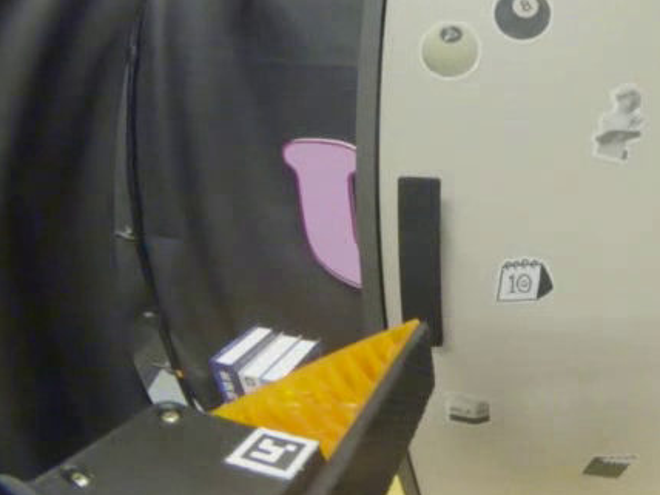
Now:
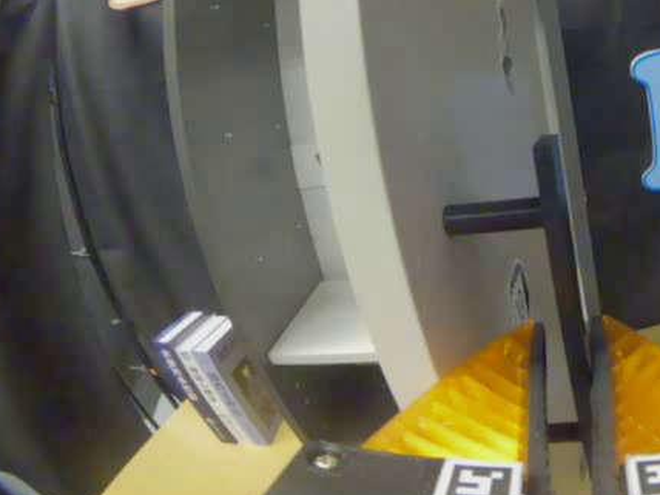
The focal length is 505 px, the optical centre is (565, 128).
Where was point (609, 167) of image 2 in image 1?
out of view
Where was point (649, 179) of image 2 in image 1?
out of view
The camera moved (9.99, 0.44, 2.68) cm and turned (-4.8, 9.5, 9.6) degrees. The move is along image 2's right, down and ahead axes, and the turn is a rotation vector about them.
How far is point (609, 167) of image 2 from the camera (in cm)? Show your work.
Match in image 1: out of view, so can't triangulate
Estimated depth ≈ 83.6 cm
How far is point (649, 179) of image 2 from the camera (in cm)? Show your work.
Match in image 1: out of view, so can't triangulate
Estimated depth ≈ 85.6 cm
